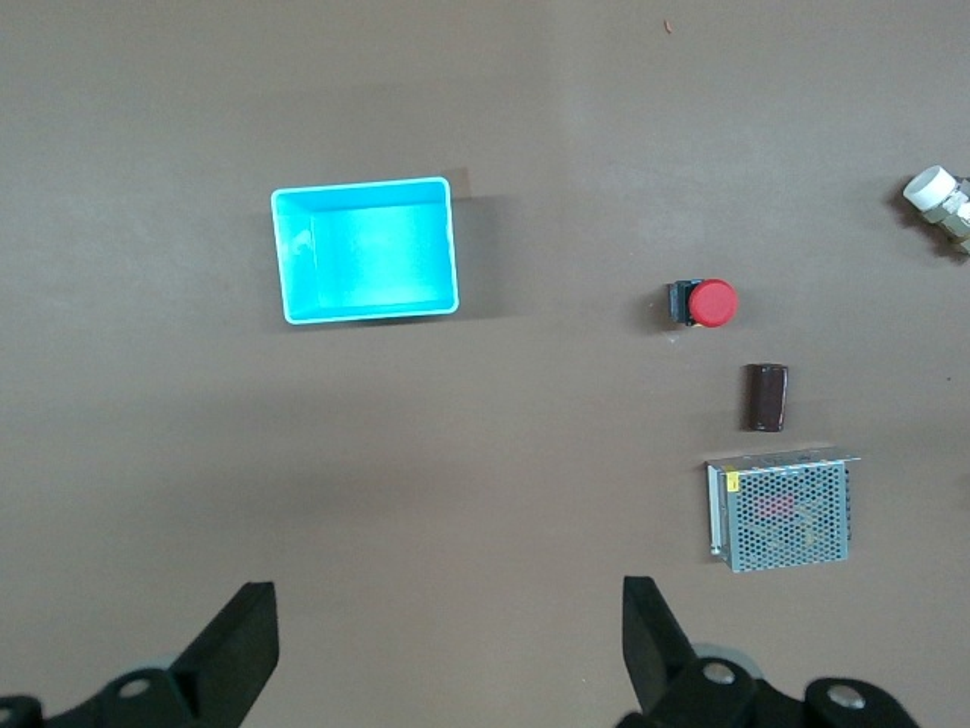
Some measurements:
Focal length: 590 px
The TCP reaches the cyan box seen at (367,249) after a tool-frame translation of 10.4 cm to the left, 14.0 cm up and 39.3 cm forward.
The TCP reaches the red button seen at (707,304) after a tool-frame translation of 18.6 cm to the right, 8.8 cm up and 32.0 cm forward.
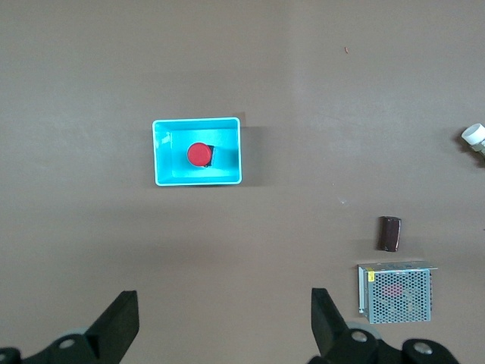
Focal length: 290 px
The TCP reaches the box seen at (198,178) after a tool-frame translation of 7.7 cm to the left, 4.1 cm up and 38.7 cm forward.
